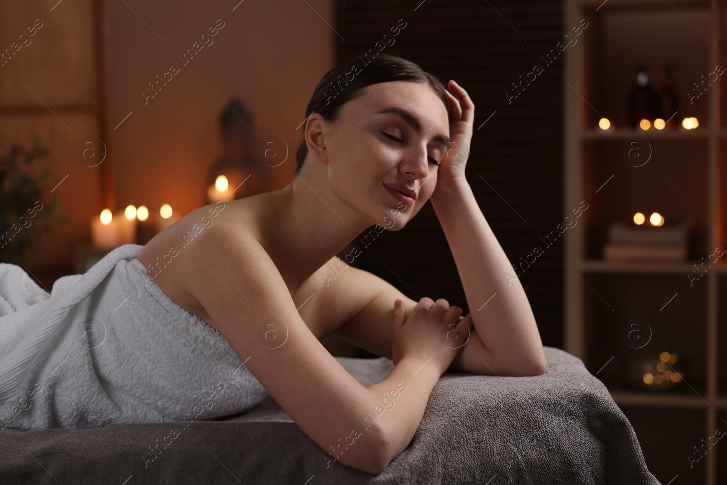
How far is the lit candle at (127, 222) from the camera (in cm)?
302.5
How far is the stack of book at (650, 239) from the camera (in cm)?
239.6
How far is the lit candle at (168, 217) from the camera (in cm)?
320.1
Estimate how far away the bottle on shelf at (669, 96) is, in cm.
247.7
